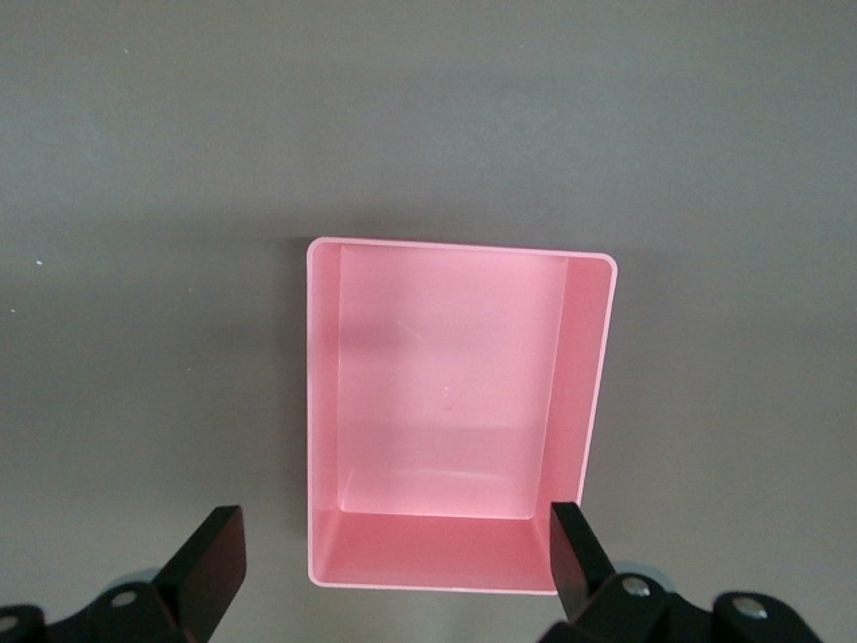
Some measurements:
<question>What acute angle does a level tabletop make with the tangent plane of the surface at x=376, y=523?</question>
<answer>about 84°</answer>
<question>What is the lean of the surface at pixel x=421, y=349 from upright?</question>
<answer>about 89°</answer>
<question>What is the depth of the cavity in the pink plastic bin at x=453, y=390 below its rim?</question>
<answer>about 3.6 inches</answer>
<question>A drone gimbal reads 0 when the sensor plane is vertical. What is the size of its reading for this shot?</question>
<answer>about 75°</answer>
